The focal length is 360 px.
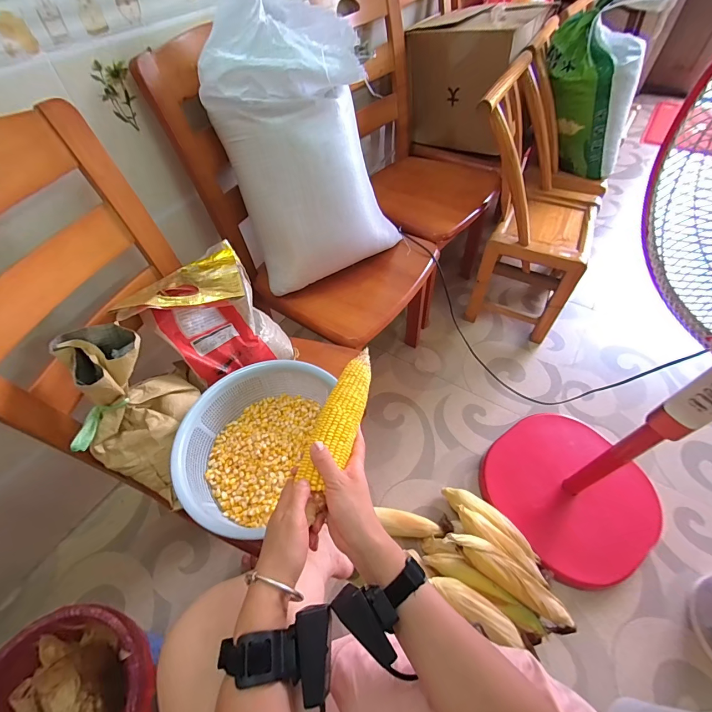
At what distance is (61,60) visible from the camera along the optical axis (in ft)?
1.862

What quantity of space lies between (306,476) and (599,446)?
959mm

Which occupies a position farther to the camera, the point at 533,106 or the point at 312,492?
the point at 533,106

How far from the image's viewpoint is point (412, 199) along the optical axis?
115.6 centimetres

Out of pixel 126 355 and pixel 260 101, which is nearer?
pixel 126 355

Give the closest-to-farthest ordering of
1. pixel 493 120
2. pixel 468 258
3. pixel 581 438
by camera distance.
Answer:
pixel 493 120 → pixel 581 438 → pixel 468 258

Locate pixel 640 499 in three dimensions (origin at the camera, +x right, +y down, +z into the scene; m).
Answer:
(0.751, 0.379, 0.950)

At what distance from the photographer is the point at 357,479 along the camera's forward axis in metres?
0.418

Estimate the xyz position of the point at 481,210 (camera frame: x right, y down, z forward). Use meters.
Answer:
(0.376, -0.435, 1.078)

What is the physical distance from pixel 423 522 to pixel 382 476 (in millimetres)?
164

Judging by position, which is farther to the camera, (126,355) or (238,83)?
(238,83)

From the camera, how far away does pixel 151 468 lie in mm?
585

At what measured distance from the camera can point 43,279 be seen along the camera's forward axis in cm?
53.1

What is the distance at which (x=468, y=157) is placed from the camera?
124.0cm

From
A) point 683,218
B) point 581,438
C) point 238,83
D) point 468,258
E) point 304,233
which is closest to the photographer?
point 683,218

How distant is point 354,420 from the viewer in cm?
47.0

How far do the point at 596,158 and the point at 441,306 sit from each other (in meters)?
0.662

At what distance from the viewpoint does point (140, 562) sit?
0.908 metres

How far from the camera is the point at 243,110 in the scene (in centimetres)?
65.4

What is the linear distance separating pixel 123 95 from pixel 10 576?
1104 mm

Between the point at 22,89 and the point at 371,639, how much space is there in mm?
876

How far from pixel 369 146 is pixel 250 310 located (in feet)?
6.442

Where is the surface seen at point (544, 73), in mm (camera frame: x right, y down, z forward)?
(567, -848, 1082)
